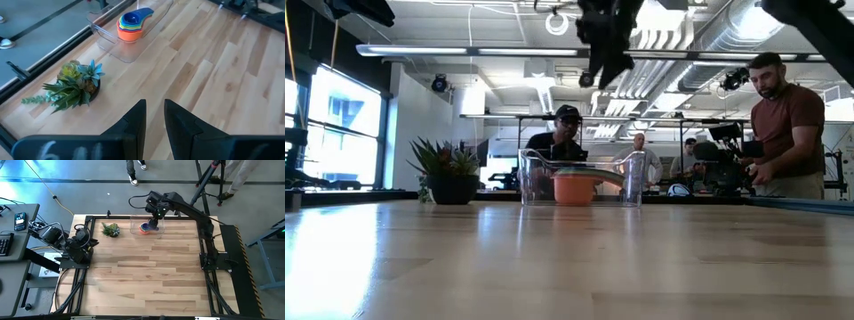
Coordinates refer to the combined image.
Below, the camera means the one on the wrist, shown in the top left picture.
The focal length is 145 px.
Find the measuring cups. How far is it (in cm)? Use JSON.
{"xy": [130, 26], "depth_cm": 43.5}
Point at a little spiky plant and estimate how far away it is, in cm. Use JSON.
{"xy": [73, 86], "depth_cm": 28.8}
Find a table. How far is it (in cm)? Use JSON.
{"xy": [222, 89], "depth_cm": 44.0}
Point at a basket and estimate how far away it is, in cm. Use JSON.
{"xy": [120, 54], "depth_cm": 46.8}
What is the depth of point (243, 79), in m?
0.466
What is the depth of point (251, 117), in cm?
40.3
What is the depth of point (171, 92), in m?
0.419
